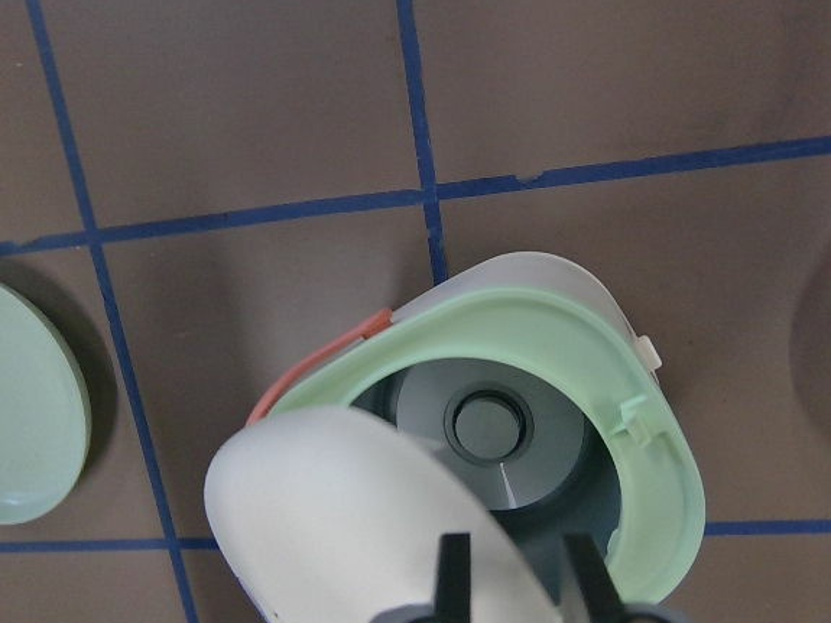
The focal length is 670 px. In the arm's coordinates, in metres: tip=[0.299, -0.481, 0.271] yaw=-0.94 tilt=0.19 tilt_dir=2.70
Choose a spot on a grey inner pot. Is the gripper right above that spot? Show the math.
Grey inner pot: pixel (492, 427)
Going straight down, the gripper lands at: (556, 334)
Offset right in the image: about -0.034 m
Offset up in the image: about -0.040 m
Image right, in the arm's axes = (cos(yaw), sin(yaw)) = (cos(-0.94), sin(-0.94)) = (0.590, -0.808)
Image up, in the arm's axes = (-sin(yaw), cos(yaw)) = (0.808, 0.590)
Move = offset right * image right + offset up * image up = -0.034 * (0.590, -0.808) + (-0.040) * (0.808, 0.590) = (-0.052, 0.004) m
New position = tip + move = (0.299, -0.481) + (-0.052, 0.004) = (0.247, -0.477) m
Length of the move = sqrt((-0.052)^2 + 0.004^2) = 0.052 m
Lined up (within 0.02 m)? 0.052 >= 0.02, so no
